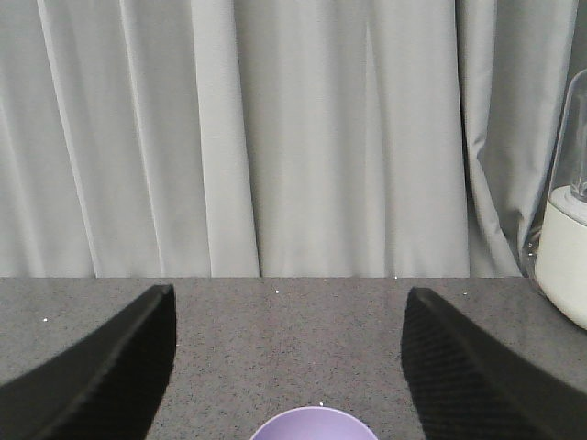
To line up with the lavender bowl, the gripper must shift right.
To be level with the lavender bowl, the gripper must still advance 262 millimeters.
